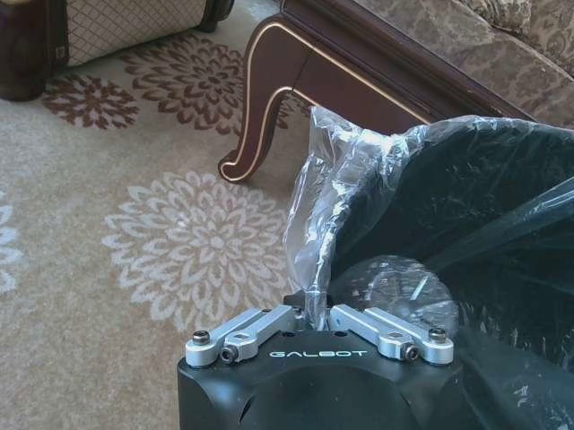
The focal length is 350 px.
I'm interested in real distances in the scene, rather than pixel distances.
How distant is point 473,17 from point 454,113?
146.4 centimetres

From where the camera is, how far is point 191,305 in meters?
0.678

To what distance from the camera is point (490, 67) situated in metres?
2.018

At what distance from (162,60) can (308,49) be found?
70.1 centimetres

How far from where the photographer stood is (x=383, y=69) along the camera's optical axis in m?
0.629

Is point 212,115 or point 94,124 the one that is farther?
point 212,115

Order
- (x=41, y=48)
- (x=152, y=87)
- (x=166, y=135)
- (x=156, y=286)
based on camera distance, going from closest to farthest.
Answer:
(x=156, y=286) → (x=41, y=48) → (x=166, y=135) → (x=152, y=87)

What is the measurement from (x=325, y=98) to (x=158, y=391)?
1.995ft

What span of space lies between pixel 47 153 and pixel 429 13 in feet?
6.360

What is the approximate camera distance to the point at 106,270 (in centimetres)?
65.2

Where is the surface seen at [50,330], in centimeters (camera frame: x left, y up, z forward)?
(37.9, -17.5, 55.5)

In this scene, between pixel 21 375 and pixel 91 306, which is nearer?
pixel 21 375

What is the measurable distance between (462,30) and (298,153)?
1.402 meters

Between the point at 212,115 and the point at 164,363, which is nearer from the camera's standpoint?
the point at 164,363

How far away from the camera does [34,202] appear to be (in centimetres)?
67.3

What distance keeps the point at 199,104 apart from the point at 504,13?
1.582 meters

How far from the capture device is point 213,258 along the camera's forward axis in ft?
2.512

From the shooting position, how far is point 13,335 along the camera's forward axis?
0.531m

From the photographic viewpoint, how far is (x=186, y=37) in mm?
1307

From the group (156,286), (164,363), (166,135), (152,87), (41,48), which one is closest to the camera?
(164,363)

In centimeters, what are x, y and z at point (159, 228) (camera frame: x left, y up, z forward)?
(27.9, -1.9, 75.6)

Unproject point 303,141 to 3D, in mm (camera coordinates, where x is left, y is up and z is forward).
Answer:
(-48, 270, 1209)

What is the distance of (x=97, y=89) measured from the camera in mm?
940
